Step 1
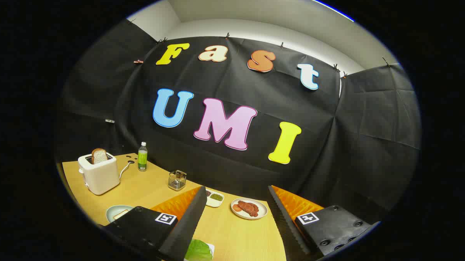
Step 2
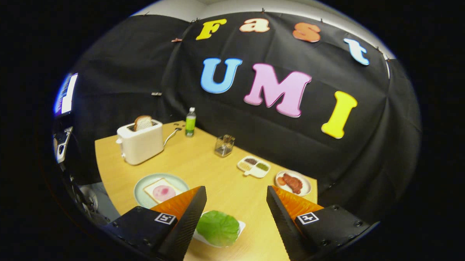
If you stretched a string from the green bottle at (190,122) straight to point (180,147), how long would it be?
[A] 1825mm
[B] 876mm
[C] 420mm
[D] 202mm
D
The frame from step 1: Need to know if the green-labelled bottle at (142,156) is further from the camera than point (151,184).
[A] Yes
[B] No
A
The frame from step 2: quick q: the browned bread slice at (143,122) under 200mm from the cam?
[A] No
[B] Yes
A
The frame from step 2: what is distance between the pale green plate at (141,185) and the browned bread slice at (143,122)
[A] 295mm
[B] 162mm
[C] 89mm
A
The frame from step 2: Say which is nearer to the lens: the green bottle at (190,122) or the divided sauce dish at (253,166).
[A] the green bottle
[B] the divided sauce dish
B
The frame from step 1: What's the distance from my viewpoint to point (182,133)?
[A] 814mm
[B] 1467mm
A
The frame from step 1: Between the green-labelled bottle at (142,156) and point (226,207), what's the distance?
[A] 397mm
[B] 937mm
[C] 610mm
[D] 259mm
C
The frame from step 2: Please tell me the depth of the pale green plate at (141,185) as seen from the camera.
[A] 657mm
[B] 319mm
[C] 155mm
B
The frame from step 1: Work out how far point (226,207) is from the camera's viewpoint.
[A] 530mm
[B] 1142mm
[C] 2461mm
A
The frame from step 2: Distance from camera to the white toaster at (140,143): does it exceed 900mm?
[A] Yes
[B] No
B
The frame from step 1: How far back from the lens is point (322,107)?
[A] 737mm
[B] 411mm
A
